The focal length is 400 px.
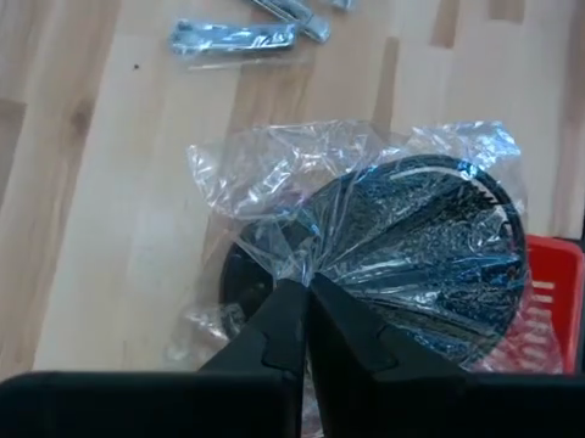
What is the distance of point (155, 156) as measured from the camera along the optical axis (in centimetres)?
24.7

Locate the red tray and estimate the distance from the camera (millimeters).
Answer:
[560,270], 200 millimeters

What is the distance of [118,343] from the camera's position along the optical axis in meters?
0.235

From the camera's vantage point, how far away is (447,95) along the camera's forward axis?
0.858 ft

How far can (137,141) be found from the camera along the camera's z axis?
247mm

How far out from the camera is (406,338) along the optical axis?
6.9cm

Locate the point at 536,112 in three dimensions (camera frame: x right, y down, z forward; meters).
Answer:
(0.159, -0.069, 0.264)

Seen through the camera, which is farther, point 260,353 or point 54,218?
point 54,218

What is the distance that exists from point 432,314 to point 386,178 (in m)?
0.045

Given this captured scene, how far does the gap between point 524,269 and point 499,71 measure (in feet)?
0.613

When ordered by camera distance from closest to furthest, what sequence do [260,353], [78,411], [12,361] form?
[78,411] < [260,353] < [12,361]

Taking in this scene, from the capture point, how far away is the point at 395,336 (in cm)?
7.0

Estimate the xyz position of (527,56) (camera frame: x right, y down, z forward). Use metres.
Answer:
(0.154, -0.107, 0.267)

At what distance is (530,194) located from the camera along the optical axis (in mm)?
258

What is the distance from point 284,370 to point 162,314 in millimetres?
201

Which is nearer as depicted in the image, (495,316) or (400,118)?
(495,316)

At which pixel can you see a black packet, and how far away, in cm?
[429,260], 12.6 cm

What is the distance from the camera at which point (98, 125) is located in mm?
247

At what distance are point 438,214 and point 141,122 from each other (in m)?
0.197
